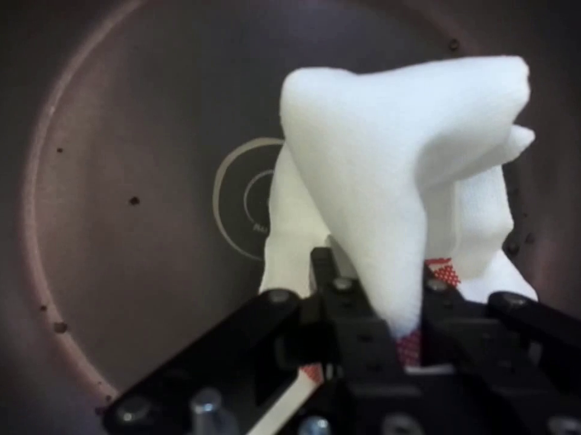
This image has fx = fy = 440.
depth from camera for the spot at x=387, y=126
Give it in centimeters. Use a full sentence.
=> The spot at x=387, y=126 has a depth from the camera of 11.4 cm.
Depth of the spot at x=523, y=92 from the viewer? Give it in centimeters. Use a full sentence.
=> Measured from the camera, the spot at x=523, y=92 is 12.0 cm away.
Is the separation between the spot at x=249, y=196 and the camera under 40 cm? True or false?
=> True
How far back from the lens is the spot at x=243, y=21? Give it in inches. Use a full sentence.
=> The spot at x=243, y=21 lies at roughly 8.1 in from the camera.
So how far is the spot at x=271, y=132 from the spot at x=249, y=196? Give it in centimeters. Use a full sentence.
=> The direct distance between the spot at x=271, y=132 and the spot at x=249, y=196 works out to 3.2 cm.
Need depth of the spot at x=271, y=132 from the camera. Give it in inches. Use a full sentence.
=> From the lens, the spot at x=271, y=132 is about 8.2 in away.
